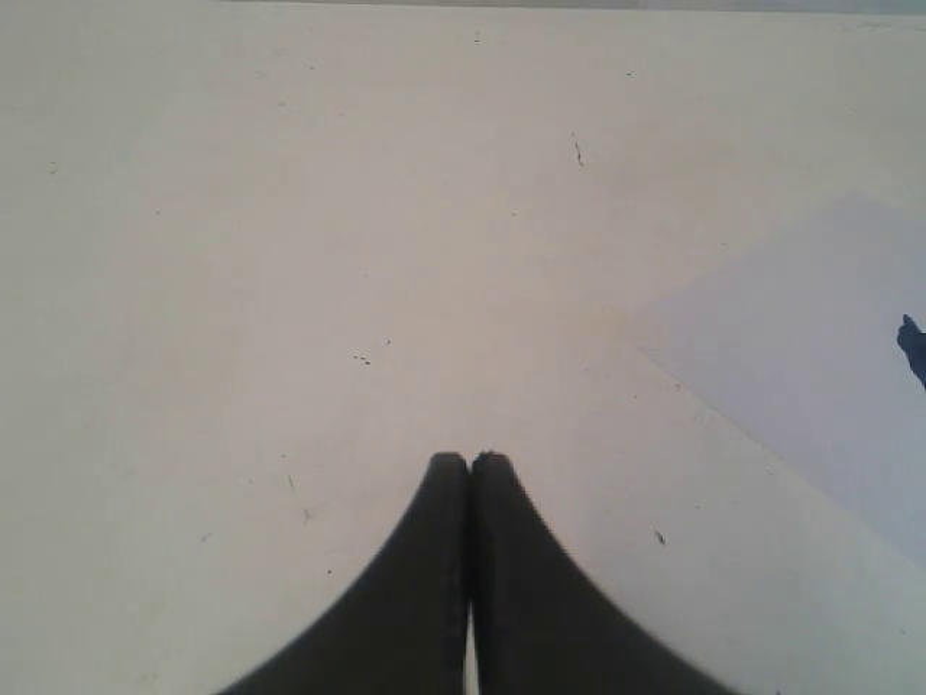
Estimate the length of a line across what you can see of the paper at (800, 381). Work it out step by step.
Actual size ≈ 10.3 cm
Edge pixels: (680, 381), (916, 381)
Size in pixels = 916 - 680 = 236 px
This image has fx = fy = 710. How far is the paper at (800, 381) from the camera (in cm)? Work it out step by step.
Depth = focal length * actual size / size in pixels = 710 * 10.3 / 236 = 31.0 cm
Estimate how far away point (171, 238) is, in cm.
37.6
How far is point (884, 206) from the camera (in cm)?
42.4
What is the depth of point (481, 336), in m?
0.329
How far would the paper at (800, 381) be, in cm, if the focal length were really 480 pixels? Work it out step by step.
Depth = focal length * actual size / size in pixels = 480 * 10.3 / 236 = 20.9 cm
